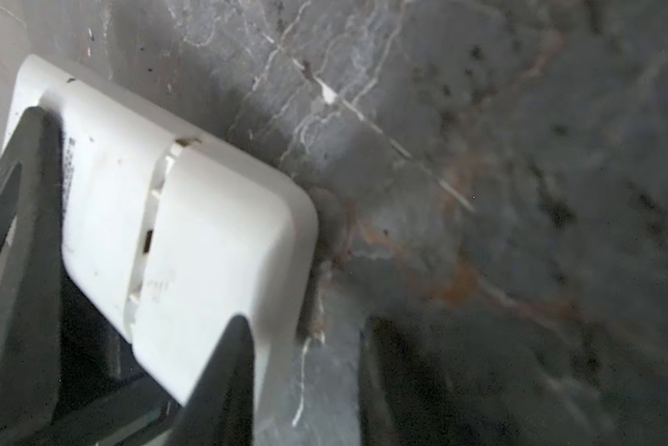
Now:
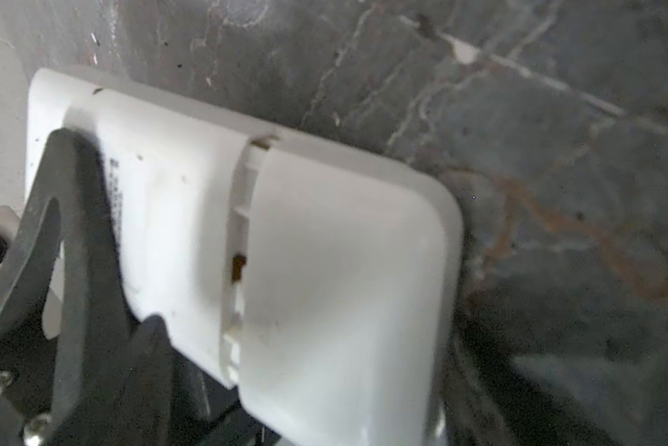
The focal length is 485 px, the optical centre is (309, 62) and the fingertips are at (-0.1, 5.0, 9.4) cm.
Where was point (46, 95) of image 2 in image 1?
[30, 77]
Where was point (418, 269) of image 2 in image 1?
[272, 260]
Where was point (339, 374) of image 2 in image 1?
[212, 340]
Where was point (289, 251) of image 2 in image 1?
[185, 232]
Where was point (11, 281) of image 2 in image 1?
out of view
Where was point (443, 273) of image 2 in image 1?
[291, 264]
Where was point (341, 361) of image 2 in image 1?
[213, 329]
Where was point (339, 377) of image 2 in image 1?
[212, 342]
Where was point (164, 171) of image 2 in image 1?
[107, 153]
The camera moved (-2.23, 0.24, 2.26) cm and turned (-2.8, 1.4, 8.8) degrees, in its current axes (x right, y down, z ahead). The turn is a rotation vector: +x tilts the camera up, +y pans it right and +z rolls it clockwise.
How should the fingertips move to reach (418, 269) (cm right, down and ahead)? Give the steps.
Same point in image 1: (272, 260)
Lens distortion: small
With the camera's turn undone = (272, 260) rotated by (2.8, -1.4, -8.8) degrees = (289, 237)
Shift in x = 289 - 418 = -129 px
Pixels from centre = 289 - 309 = -20 px
Depth = (focal length * move right - pixels from centre * move ahead) / shift = (485 * (-2.23) - (-20) * 2.26) / (-129) = (-1081.55 - (-45.2)) / (-129) = -1036.35 / (-129) = 8.0 cm
Right of the camera ≈ 1.8 cm
Down from the camera ≈ 3.2 cm
Offset = (right, down, depth) - fingertips = (1.8, 3.2, 8.0) - (-0.1, 5.0, 9.4) = (1.9, -1.8, -1.4) cm
Between the fingers? no
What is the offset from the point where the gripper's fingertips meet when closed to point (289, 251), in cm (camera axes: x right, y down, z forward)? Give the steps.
Same point in image 1: (185, 232)
Lens distortion: small
With the camera's turn undone = (185, 232) rotated by (2.8, -1.4, -8.8) degrees = (200, 224)
Shift in x = 200 - 289 = -89 px
Pixels from centre = 200 - 309 = -109 px
Depth = (focal length * move right - pixels from centre * move ahead) / shift = (485 * (-2.23) - (-109) * 2.26) / (-89) = (-1081.55 - (-246.34)) / (-89) = -835.21 / (-89) = 9.4 cm
Right of the camera ≈ -0.4 cm
Down from the camera ≈ 3.4 cm
Offset = (right, down, depth) - fingertips = (-0.4, 3.4, 9.4) - (-0.1, 5.0, 9.4) = (-0.3, -1.6, 0.0) cm
Between the fingers? maybe
